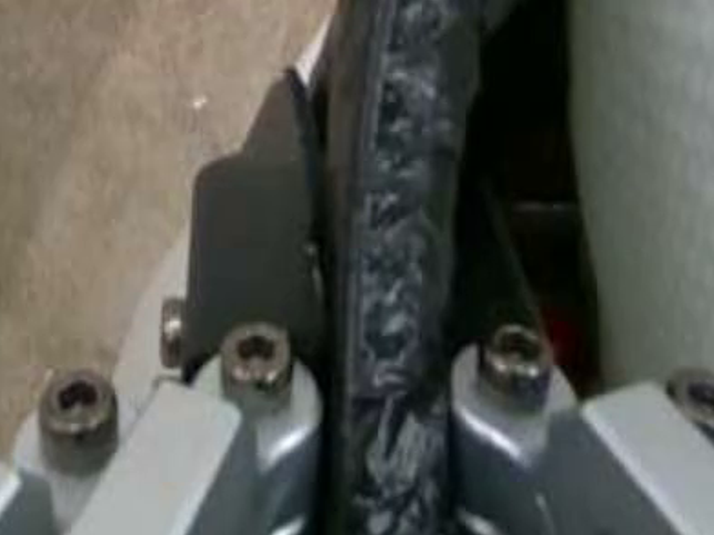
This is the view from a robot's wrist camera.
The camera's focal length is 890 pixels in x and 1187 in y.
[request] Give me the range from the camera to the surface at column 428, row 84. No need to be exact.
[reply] 4 inches.
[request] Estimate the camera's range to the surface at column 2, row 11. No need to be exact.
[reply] 22 inches.
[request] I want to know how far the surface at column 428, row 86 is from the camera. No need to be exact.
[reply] 4 inches.
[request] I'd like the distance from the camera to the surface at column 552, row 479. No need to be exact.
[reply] 4 inches.
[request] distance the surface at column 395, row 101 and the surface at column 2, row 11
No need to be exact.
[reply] 20 inches.
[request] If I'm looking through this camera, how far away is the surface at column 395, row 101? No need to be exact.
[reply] 4 inches.
